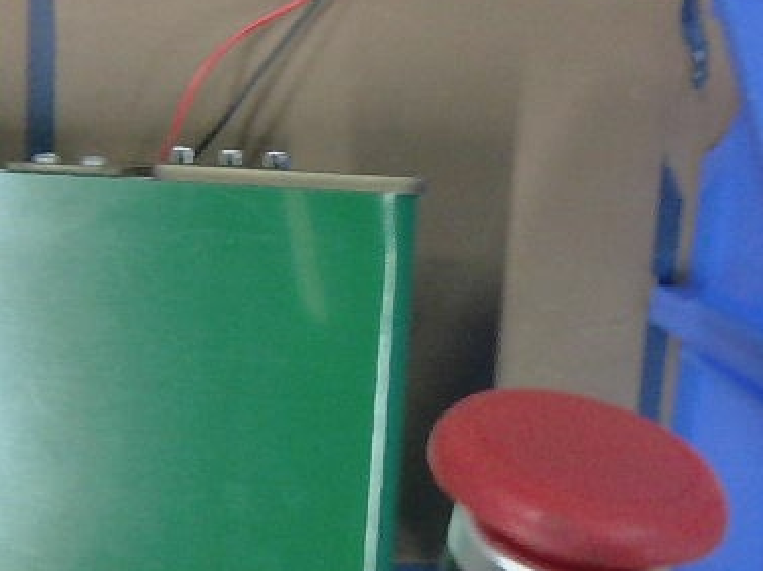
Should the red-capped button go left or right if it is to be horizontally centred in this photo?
Left.
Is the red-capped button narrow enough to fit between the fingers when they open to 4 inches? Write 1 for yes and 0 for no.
1
